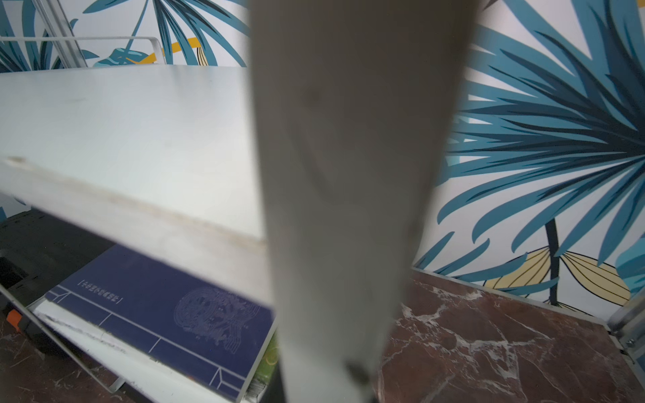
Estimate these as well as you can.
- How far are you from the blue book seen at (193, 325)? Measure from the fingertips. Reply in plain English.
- The separation between the fingertips and the blue book seen at (193, 325) measures 11.9 centimetres.
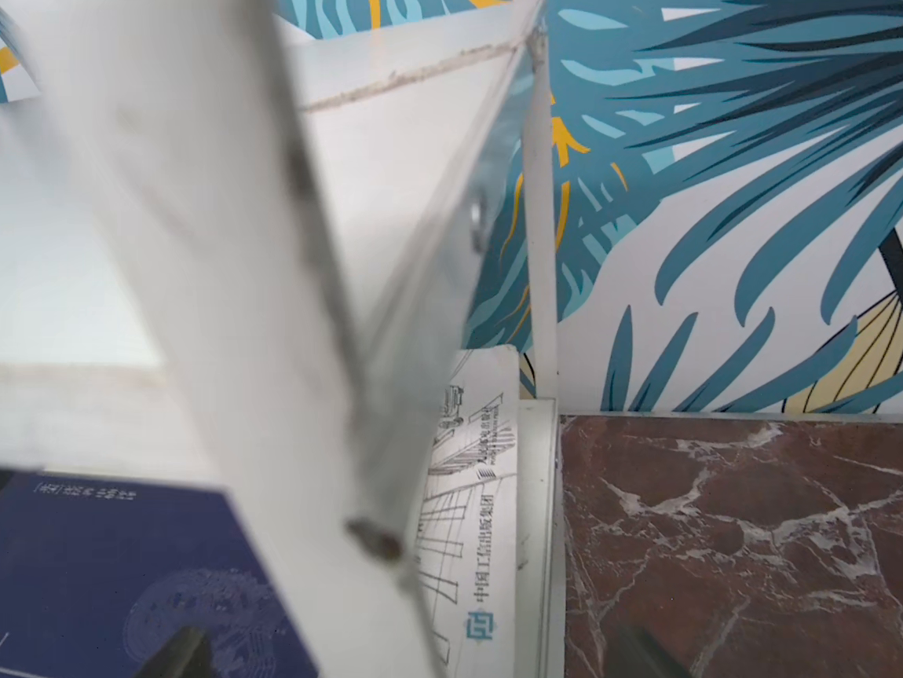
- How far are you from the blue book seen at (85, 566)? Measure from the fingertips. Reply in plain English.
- The separation between the fingertips and the blue book seen at (85, 566) measures 17.4 centimetres.
